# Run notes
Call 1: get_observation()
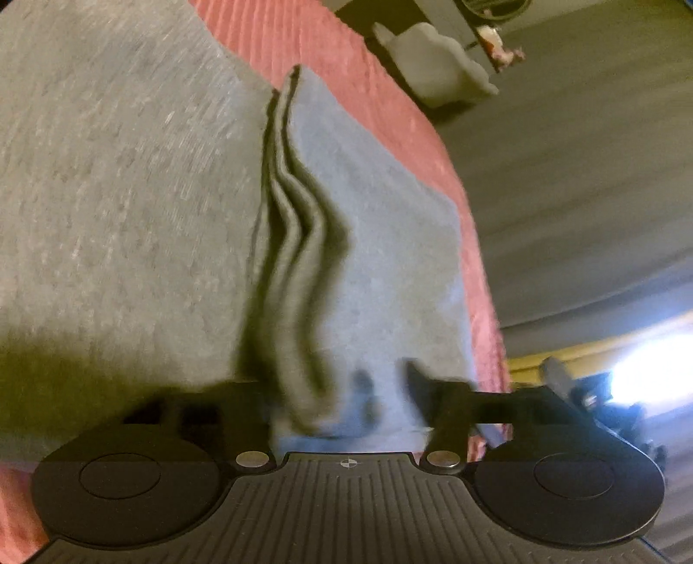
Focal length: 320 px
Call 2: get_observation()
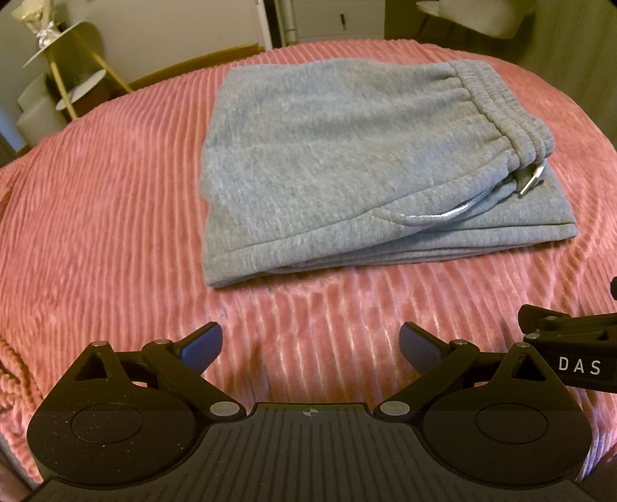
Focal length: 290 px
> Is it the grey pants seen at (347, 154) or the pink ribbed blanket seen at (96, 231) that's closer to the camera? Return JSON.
{"estimate": "grey pants"}
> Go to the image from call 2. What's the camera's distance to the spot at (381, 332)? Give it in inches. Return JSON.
{"estimate_in": 7.1}
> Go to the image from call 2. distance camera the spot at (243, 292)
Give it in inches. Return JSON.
{"estimate_in": 8.0}
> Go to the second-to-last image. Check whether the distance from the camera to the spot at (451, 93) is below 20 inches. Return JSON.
{"estimate": false}
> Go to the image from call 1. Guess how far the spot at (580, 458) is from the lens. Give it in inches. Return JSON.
{"estimate_in": 2.0}
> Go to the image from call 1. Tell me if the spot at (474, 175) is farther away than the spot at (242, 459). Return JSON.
{"estimate": true}
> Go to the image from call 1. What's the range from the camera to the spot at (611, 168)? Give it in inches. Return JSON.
{"estimate_in": 33.2}
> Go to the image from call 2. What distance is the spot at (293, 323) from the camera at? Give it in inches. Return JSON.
{"estimate_in": 7.5}
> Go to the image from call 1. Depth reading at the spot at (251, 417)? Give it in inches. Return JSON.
{"estimate_in": 3.1}
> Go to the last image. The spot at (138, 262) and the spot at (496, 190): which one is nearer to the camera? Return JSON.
{"estimate": "spot at (496, 190)"}
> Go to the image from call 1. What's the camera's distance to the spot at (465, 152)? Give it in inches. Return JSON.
{"estimate_in": 50.7}
